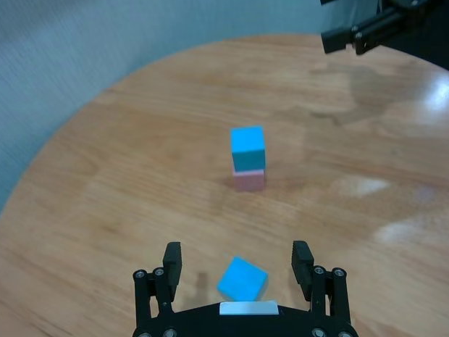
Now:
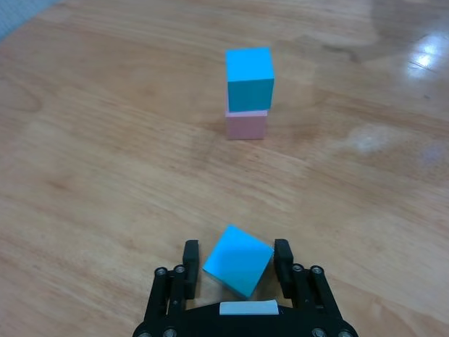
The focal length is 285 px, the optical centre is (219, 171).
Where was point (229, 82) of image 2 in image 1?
[233, 153]
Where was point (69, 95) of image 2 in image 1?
[117, 160]
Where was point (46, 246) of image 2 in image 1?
[103, 275]
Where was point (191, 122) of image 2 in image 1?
[209, 179]
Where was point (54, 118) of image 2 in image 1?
[107, 178]
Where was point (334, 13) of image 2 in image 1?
[319, 86]
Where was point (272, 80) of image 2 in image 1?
[263, 149]
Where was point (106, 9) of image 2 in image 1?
[143, 91]
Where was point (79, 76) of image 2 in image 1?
[124, 145]
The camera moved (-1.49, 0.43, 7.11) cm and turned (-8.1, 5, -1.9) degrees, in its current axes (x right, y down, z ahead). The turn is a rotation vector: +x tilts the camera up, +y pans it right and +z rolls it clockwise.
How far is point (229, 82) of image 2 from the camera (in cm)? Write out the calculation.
Same point in image 1: (233, 153)
Lens distortion: small
With the camera's turn undone = (233, 153) rotated by (8.1, -5, 1.9) degrees = (209, 112)
Parallax in y = 112 - 82 = 30 px
Pixels from centre = 112 - 171 = -59 px
Depth = (focal length * move down - pixels from centre * move ahead) / parallax = (285 * 0.43 - (-59) * 7.11) / 30 = (122.55 - (-419.49)) / 30 = 542.04 / 30 = 18.1 cm
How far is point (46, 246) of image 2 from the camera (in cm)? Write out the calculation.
Same point in image 1: (103, 275)
Lens distortion: small
With the camera's turn undone = (103, 275) rotated by (8.1, -5, 1.9) degrees = (75, 230)
Parallax in x = 75 - 46 = 29 px
Pixels from centre = 75 - 219 = -144 px
Depth = (focal length * move right - pixels from centre * move ahead) / parallax = (285 * (-1.49) - (-144) * 7.11) / 29 = (-424.65 - (-1023.84)) / 29 = 599.19 / 29 = 20.7 cm
